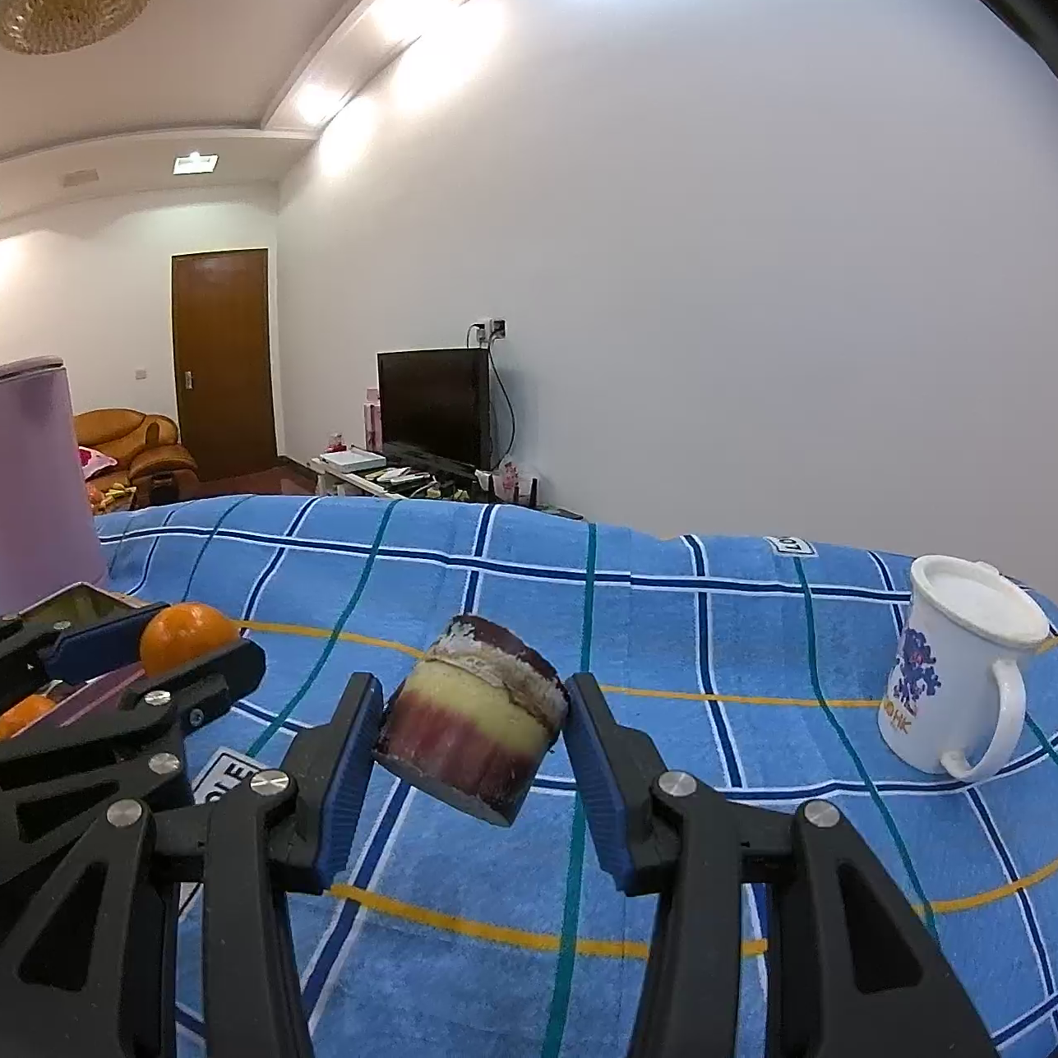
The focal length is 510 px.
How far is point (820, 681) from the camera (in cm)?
25.7
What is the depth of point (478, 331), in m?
1.793
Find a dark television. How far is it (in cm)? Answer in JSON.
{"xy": [432, 391], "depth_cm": 192.5}
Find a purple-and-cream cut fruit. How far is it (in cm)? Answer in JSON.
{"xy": [478, 710], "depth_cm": 9.6}
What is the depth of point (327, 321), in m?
2.951
